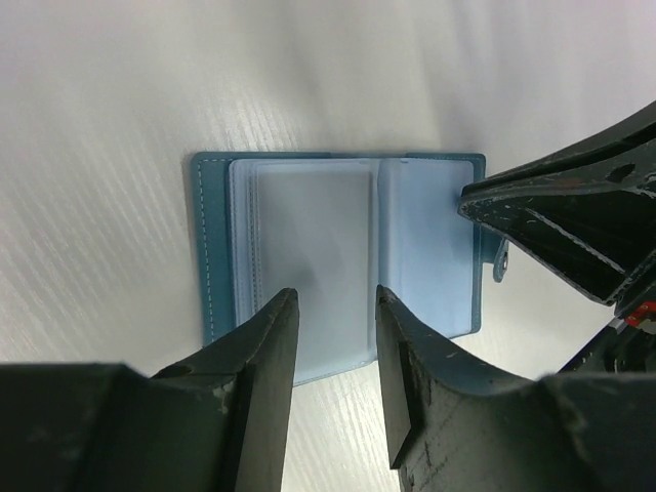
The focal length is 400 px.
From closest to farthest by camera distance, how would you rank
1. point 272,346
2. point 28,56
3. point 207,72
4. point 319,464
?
point 272,346 < point 28,56 < point 207,72 < point 319,464

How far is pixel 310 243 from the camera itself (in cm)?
16.8

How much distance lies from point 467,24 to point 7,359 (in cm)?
24.3

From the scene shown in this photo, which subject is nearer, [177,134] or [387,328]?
[387,328]

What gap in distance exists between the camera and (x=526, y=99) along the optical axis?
0.773 feet

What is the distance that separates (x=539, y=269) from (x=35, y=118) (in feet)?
0.925

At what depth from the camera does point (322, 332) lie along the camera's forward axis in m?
0.178

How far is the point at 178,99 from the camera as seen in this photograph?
14.1cm

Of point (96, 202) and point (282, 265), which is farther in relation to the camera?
point (282, 265)

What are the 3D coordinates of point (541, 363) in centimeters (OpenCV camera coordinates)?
(15.4, 8.6, 29.2)

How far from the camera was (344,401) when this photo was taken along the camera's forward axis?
20.2cm

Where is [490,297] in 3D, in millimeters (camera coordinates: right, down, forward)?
(98, 32, 249)

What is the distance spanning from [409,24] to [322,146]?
0.074 meters

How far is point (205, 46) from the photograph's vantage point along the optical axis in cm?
14.3

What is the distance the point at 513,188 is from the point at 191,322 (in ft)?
0.484

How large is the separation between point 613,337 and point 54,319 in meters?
0.391

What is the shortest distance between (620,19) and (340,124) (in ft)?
0.788

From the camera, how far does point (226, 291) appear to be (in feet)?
0.518

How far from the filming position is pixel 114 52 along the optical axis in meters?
0.129

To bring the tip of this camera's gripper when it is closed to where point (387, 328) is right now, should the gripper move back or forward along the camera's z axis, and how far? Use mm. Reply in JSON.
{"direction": "back", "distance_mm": 45}

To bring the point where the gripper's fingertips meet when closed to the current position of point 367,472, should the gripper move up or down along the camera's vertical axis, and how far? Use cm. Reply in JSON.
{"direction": "down", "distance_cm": 10.5}

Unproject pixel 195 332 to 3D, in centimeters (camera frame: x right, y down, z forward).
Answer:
(-5.4, 3.4, 15.7)

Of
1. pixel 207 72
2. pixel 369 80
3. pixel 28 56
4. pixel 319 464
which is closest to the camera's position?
pixel 28 56

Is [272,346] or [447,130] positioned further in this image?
[447,130]

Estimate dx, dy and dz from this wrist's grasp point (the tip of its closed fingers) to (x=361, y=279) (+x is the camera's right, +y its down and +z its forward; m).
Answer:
(0.012, -0.004, 0.035)

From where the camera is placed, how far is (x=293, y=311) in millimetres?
131

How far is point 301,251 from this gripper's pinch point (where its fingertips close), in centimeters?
2.8
